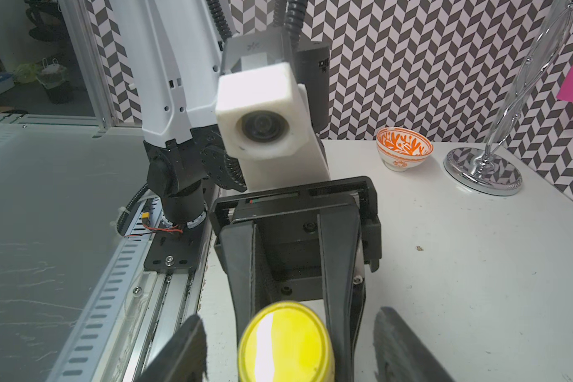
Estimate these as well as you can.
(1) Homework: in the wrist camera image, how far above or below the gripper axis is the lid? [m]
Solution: Down: 0.003 metres.
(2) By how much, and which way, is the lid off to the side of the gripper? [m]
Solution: Right: 0.003 metres.
